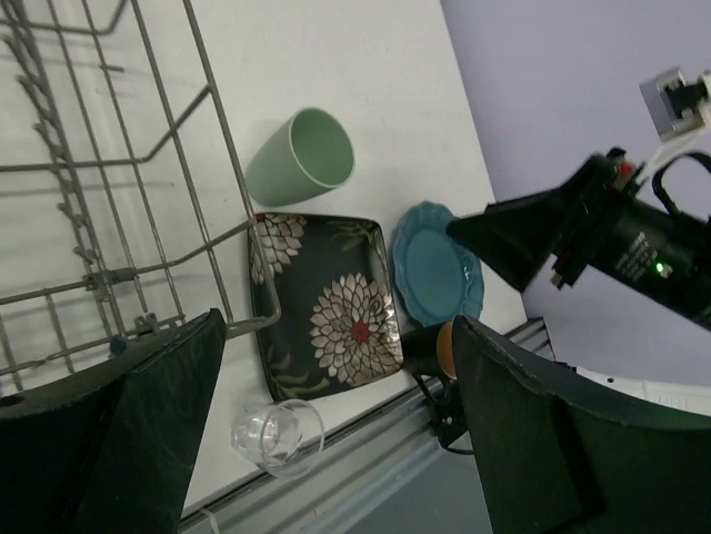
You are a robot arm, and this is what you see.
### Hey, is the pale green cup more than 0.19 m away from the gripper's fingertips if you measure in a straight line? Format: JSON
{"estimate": true}

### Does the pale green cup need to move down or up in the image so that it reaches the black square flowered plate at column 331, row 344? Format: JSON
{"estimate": "down"}

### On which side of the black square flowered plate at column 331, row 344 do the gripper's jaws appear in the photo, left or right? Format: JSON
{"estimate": "right"}

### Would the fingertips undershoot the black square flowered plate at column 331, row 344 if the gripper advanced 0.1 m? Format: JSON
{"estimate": true}

